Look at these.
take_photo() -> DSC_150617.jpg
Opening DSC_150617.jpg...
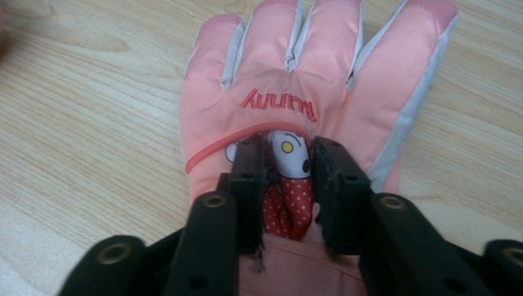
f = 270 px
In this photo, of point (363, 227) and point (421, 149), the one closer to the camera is point (363, 227).
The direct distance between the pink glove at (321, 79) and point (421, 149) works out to 68 mm.
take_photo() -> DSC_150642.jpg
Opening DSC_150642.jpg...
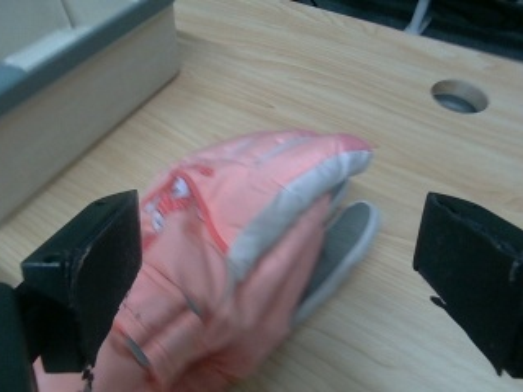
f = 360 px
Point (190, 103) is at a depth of 327 mm.
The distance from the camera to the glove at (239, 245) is 150 mm.
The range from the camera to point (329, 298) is 221 mm.
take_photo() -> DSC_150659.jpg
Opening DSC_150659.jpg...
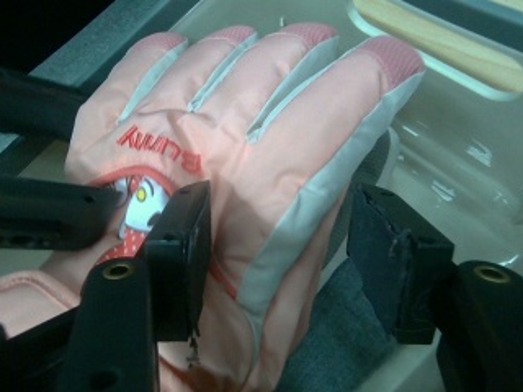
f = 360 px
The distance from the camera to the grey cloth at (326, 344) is 166 mm.
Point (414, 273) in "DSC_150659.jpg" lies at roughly 71 mm from the camera.
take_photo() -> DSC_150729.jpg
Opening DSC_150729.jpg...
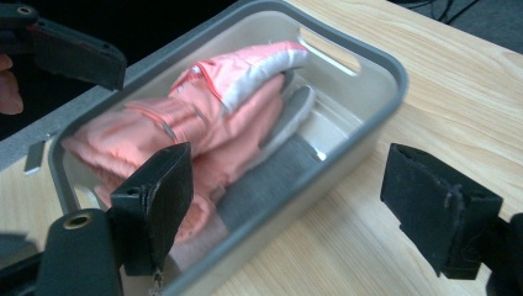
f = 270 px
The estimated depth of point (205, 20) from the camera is 1438 mm.
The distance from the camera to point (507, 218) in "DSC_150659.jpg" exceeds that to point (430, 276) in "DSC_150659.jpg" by 105 mm.
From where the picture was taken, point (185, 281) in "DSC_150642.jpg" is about 141 mm away.
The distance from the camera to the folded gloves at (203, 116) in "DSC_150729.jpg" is 183 mm.
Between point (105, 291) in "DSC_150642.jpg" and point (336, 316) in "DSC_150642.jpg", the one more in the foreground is point (105, 291) in "DSC_150642.jpg".
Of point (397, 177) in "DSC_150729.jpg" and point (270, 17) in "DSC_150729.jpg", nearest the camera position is point (397, 177) in "DSC_150729.jpg".
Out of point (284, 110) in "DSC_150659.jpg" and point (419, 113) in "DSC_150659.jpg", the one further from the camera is point (419, 113) in "DSC_150659.jpg".
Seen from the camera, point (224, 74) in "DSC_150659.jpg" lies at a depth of 117 mm.
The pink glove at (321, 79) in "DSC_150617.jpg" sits 124 mm from the camera.
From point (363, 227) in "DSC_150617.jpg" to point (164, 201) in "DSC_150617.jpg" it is 87 mm.
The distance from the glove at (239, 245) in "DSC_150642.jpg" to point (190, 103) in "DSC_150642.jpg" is 215 mm.
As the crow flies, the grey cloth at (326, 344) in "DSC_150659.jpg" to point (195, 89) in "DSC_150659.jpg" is 127 mm.
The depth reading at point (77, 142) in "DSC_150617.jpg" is 129 mm.
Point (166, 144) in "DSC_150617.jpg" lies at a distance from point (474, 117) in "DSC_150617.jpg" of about 170 mm.
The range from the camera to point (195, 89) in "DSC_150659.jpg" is 112 mm.
